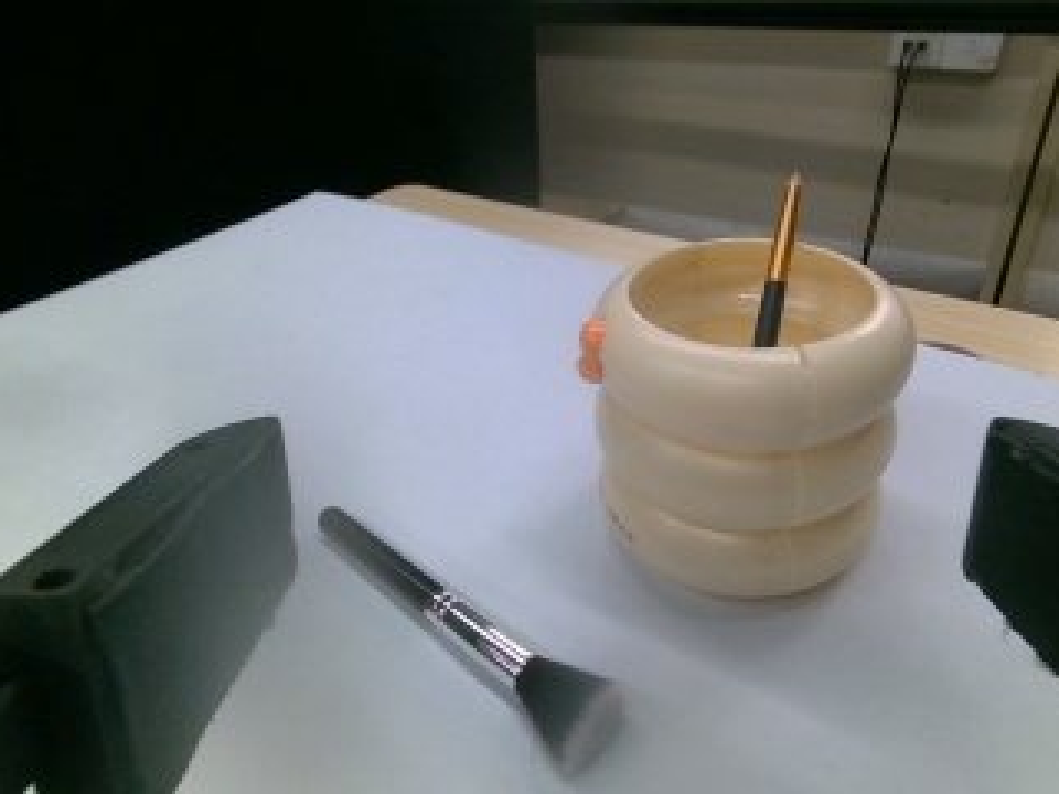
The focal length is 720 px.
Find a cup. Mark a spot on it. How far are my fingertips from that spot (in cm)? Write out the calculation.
Where the fingertips would meet: pixel (621, 436), depth ≈ 11.2 cm
Cup: pixel (749, 441), depth ≈ 20.5 cm
Ahead = object depth - fingertip depth = 20.5 - 11.2 = 9.3 cm
Right of the fingertips ≈ 4.4 cm
Down from the fingertips ≈ 0.7 cm
Straight-line distance = √(ahead² + right² + down²) = √(9.3² + 4.4² + 0.7²) = 10.3 cm
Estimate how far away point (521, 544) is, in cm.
28.1
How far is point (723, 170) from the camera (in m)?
1.570
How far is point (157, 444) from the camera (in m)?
0.355
